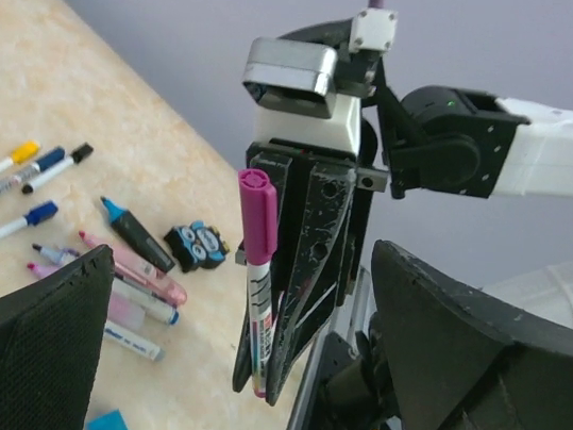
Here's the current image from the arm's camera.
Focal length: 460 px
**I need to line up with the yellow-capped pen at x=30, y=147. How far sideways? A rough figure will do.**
21 cm left.

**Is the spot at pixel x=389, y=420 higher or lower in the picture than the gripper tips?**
Lower.

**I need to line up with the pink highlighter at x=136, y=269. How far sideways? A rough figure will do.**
10 cm left.

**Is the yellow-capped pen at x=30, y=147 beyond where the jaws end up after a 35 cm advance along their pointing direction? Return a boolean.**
False

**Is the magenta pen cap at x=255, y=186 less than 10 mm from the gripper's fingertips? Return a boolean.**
False

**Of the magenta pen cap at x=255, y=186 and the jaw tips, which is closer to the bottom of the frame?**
The jaw tips.

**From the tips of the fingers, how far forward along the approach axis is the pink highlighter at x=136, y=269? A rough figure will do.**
14 cm.

